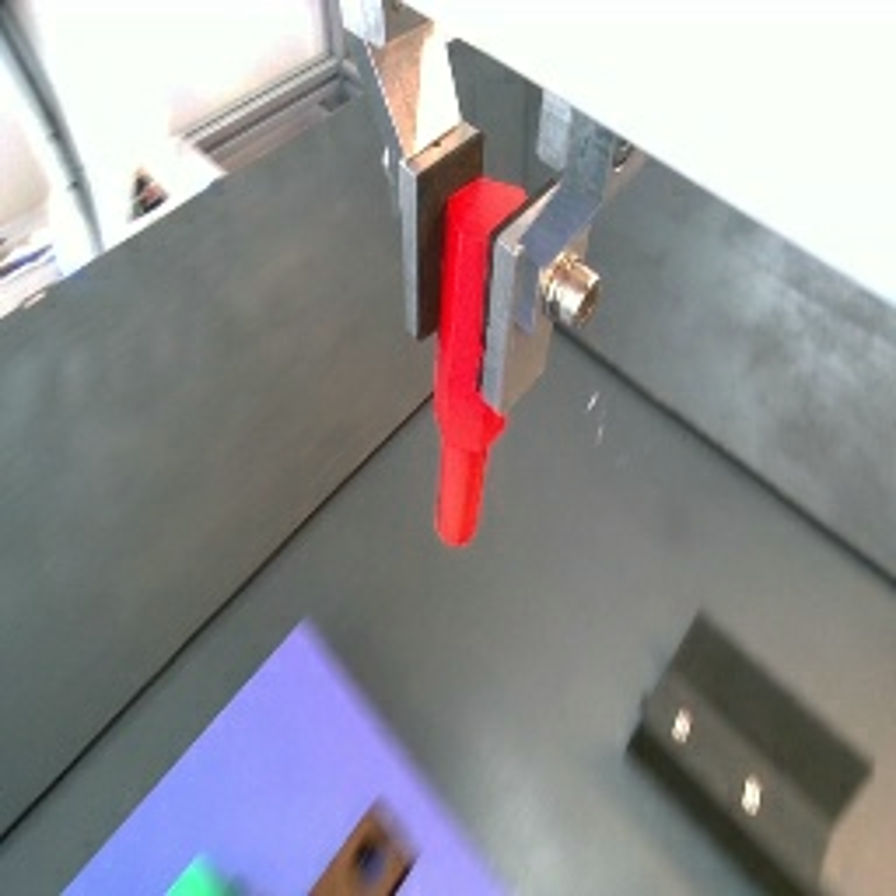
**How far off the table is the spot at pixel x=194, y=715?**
It's 0.0 cm up.

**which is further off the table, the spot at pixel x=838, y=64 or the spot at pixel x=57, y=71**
It's the spot at pixel x=838, y=64.

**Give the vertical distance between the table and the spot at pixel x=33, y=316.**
Its height is 15.6 cm.

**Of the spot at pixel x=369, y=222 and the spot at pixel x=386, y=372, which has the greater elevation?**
It's the spot at pixel x=369, y=222.

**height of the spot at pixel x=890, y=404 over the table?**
Its height is 7.0 cm.

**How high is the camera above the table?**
It's 39.3 cm up.

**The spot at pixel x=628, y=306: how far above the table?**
Its height is 3.9 cm.

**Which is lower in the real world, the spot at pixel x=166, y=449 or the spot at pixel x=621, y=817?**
It's the spot at pixel x=621, y=817.

